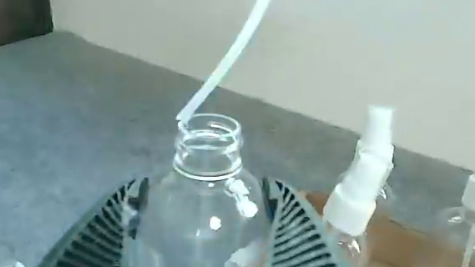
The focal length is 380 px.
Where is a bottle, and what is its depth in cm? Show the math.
Location: (203, 229)
Edges: (138, 213), (267, 215)
Size in pixels = √((267 - 138)² + (215 - 213)²) = 129 px
Physical size ≈ 3.7 cm
Distance from the camera = focal length · physical size / size in pixels = 380 · 3.7 / 129 = 10.9 cm
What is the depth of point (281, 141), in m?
0.46
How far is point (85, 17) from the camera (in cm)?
69.2
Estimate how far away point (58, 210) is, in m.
0.34
